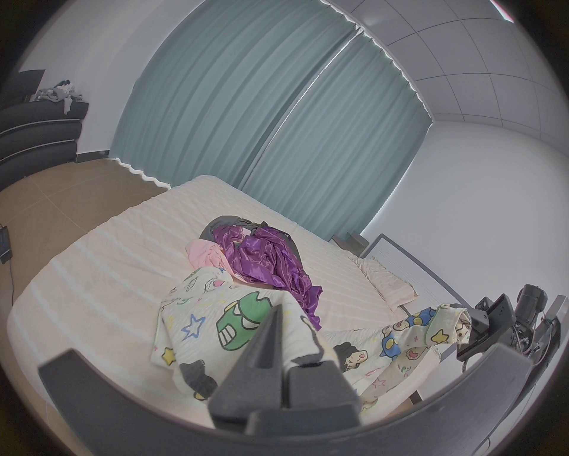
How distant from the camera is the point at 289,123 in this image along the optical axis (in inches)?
51.85

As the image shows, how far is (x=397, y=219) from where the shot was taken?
164.8cm

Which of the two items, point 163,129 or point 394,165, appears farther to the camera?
point 394,165

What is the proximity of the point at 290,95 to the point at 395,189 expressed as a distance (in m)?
1.802

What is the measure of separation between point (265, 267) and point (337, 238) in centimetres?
182.4

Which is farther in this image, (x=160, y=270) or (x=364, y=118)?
(x=364, y=118)

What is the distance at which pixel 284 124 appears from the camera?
51.75 inches

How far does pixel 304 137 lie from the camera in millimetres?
1401

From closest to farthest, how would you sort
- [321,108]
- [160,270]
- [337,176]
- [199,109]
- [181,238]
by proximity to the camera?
[160,270]
[181,238]
[199,109]
[321,108]
[337,176]

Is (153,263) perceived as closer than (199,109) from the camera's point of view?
Yes

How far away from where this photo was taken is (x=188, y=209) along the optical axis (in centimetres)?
57.2

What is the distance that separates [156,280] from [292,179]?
4.923 ft

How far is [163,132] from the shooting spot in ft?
3.693

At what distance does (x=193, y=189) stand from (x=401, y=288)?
1.744 m

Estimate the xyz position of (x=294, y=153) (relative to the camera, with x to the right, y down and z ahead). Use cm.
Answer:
(11.7, -75.6, 145.9)

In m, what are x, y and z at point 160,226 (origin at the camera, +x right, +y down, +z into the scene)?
(-0.380, -0.006, 0.400)

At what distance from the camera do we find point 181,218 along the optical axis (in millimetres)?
500

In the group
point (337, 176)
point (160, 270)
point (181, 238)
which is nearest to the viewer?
point (160, 270)

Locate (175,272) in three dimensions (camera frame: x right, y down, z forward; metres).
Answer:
(-0.258, 0.107, 0.314)

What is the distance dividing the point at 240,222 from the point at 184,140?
4.223 feet

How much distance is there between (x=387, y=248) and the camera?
1605 mm

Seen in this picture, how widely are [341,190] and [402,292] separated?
1258 mm

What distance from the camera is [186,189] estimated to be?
2.332ft
